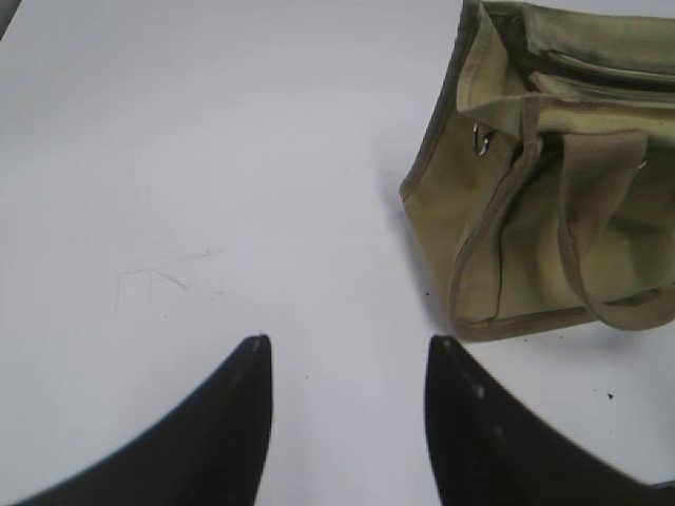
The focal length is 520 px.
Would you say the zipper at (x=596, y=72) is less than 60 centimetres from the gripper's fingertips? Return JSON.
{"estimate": true}
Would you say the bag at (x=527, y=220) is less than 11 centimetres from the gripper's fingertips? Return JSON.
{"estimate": false}
